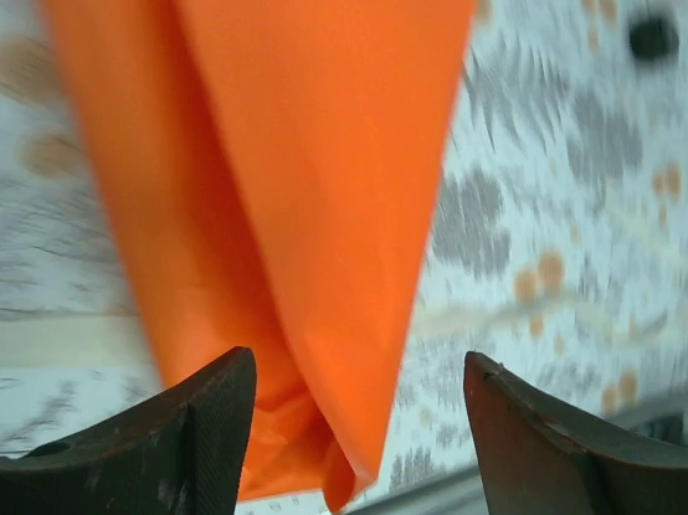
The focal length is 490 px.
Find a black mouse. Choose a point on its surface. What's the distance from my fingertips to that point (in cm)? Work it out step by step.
Where the fingertips would meet: at (358, 359), depth ≈ 14.9 cm
Black mouse: at (652, 35), depth ≈ 52.0 cm
Ahead = object depth - fingertip depth = 52.0 - 14.9 = 37.1 cm
Right of the fingertips ≈ 32.1 cm
Down from the fingertips ≈ -30.2 cm
Total distance = sqrt(ahead^2 + right^2 + down^2) = sqrt(37.1^2 + 32.1^2 + (-30.2)^2) = 57.6 cm
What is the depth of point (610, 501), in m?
0.06
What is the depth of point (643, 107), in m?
0.55
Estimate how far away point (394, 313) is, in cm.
28.1
